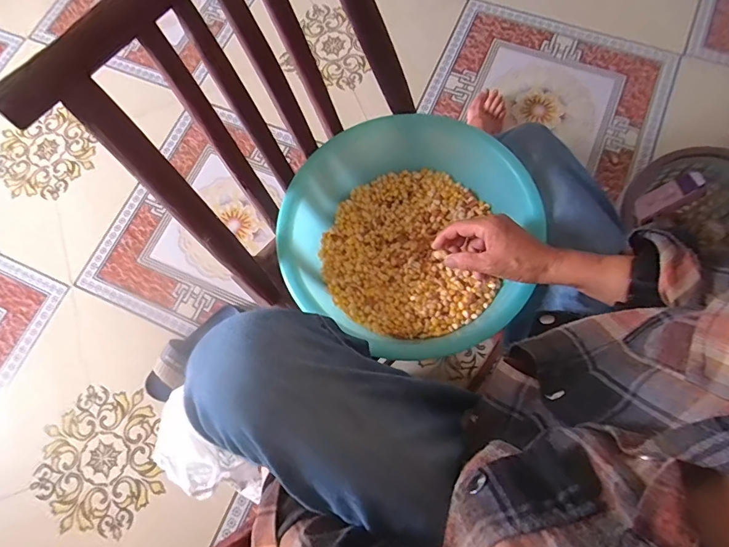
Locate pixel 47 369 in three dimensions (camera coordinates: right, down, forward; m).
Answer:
(-0.707, 0.215, 0.964)

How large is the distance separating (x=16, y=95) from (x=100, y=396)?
0.76 meters

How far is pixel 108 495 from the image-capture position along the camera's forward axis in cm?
86.7

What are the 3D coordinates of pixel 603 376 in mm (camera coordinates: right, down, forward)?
(176, 76, 319)

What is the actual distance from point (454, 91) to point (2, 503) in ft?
4.57

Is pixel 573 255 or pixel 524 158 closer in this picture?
pixel 573 255

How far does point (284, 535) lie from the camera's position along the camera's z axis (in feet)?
1.24

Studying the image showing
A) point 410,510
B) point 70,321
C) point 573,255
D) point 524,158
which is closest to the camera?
point 410,510

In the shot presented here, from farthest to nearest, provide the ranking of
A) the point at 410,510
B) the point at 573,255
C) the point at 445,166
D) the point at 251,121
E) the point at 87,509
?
the point at 87,509
the point at 445,166
the point at 251,121
the point at 573,255
the point at 410,510

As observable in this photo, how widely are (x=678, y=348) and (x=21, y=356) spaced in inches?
47.63

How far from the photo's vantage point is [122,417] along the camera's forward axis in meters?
0.92

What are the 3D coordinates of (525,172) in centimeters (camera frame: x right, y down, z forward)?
(21.6, -13.6, 57.9)

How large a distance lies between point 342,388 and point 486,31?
126.9 centimetres

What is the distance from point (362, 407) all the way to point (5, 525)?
3.161ft

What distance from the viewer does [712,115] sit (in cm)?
116.2

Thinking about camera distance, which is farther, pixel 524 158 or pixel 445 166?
pixel 445 166

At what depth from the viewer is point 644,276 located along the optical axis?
1.460ft

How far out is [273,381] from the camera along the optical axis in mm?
303

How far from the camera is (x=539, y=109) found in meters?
1.15

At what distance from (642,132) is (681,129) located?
0.15 metres

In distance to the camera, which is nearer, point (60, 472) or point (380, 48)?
point (380, 48)

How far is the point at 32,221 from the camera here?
3.531ft

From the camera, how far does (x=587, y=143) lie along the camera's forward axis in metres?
1.11
